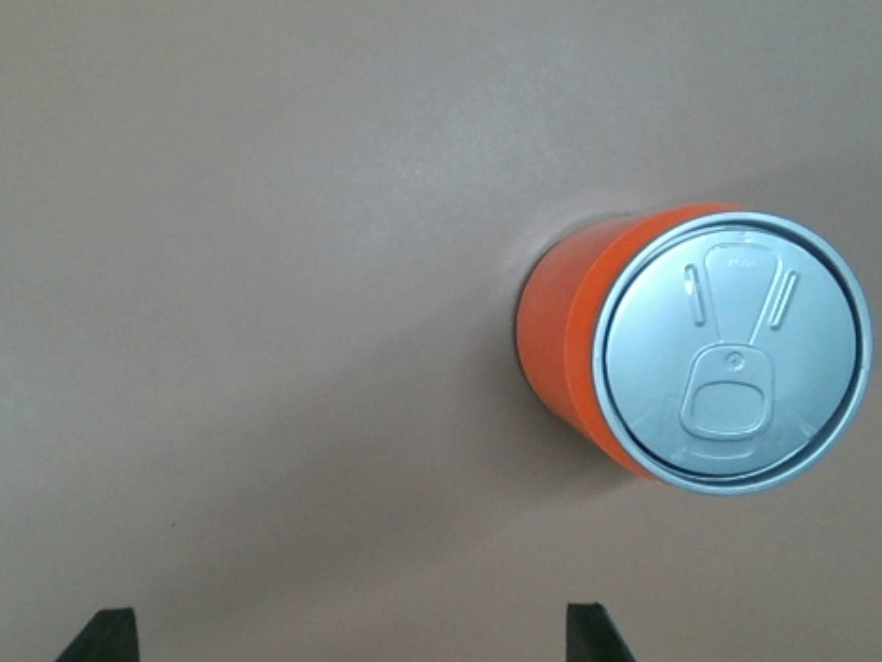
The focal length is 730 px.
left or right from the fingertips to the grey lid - Right
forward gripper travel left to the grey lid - 10 inches
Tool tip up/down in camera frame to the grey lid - Up
